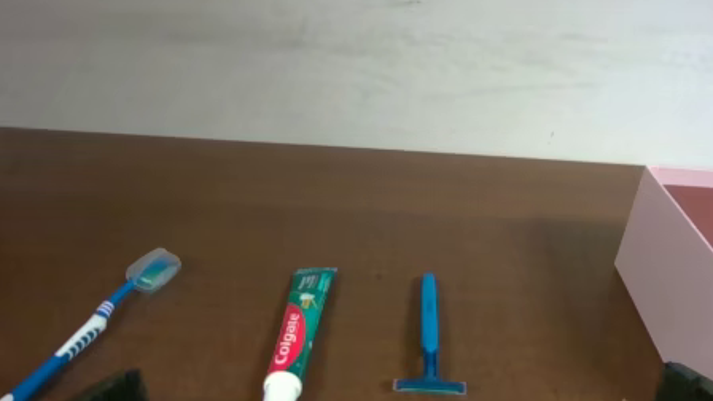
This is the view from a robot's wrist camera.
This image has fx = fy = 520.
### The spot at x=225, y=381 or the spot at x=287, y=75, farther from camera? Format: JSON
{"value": "spot at x=287, y=75"}

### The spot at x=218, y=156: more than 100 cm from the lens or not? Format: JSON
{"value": false}

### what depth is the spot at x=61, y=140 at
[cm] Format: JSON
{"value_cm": 64.4}

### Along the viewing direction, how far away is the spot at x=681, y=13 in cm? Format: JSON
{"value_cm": 51.1}

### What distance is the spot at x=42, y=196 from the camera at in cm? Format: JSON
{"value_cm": 52.3}

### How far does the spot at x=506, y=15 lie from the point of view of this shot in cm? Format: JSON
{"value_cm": 53.8}

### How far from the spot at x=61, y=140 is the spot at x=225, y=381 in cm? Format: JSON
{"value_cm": 45.9}

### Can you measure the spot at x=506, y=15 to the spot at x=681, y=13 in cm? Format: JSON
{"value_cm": 18.3}

